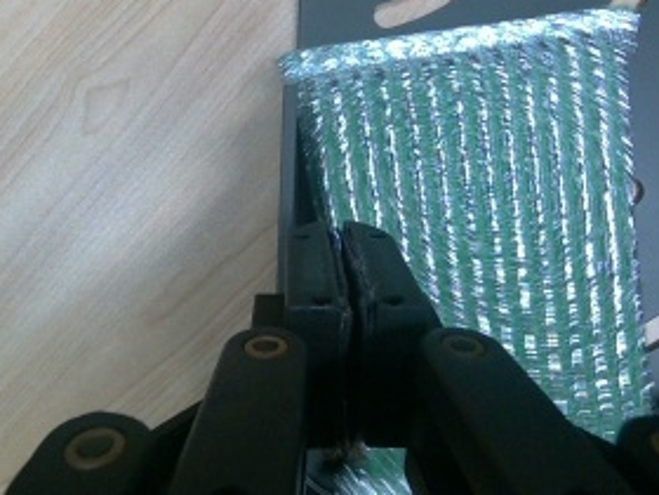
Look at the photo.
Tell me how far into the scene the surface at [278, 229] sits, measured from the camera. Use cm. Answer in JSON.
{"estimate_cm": 15.7}
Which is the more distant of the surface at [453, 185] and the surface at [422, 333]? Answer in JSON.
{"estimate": "surface at [453, 185]"}
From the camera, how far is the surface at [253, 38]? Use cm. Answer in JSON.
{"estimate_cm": 15.5}
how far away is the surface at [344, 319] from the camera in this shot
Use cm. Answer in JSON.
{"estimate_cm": 8.1}
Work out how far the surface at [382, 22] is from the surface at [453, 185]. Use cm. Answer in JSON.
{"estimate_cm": 5.4}
